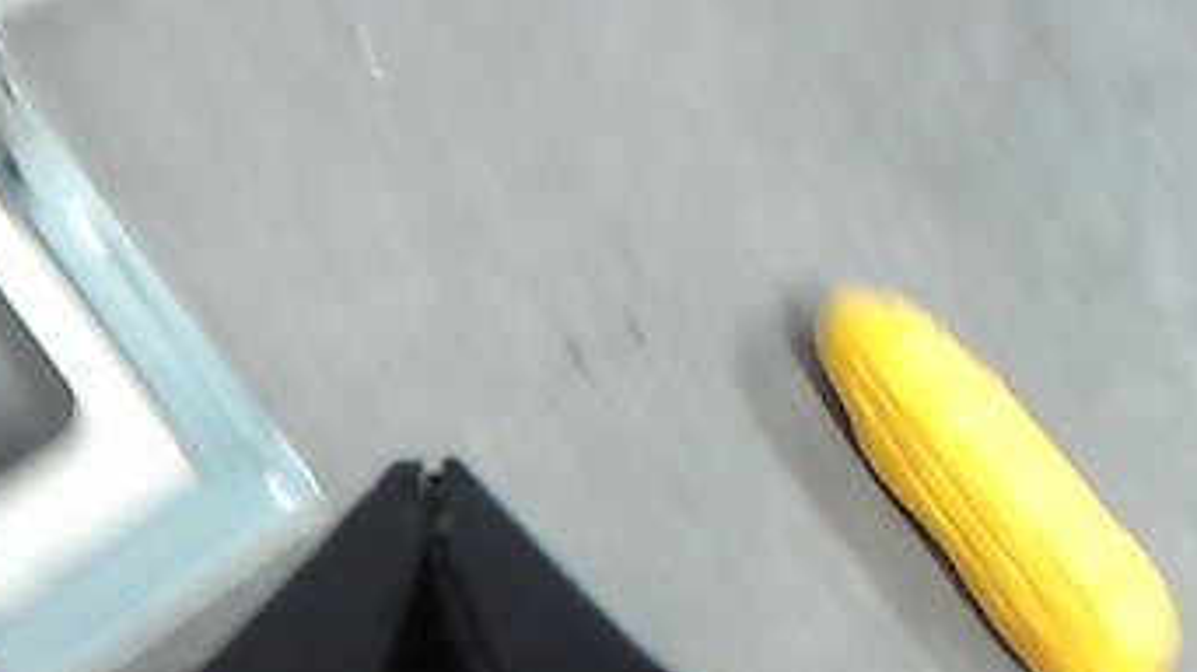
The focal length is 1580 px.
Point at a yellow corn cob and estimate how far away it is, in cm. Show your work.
Position in the image: (1055, 575)
Endpoints: (936, 541), (1051, 444)
Size in pixels = √((1051 − 936)² + (541 − 444)²) = 150 px
Real size ≈ 4.4 cm
Depth = focal length × real size / size in pixels = 1580 × 4.4 / 150 = 46.3 cm
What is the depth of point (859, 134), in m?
0.563
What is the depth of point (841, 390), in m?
0.492
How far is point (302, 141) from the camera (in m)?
0.472
